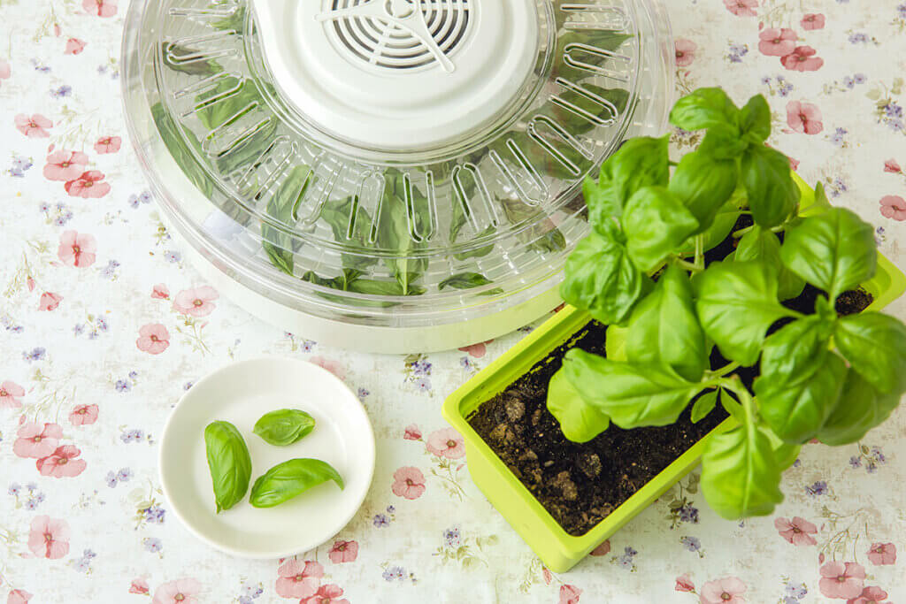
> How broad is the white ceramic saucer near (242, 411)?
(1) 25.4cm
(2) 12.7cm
2
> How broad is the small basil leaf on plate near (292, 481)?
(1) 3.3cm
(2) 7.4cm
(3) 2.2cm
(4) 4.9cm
3
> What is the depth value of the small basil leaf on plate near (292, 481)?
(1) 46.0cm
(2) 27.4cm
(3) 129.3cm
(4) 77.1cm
4
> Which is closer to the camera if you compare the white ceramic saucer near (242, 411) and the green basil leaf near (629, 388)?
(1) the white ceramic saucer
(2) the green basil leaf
2
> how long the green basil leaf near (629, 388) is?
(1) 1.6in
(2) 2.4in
2
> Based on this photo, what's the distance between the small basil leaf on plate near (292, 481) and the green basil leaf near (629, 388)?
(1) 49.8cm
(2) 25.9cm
2
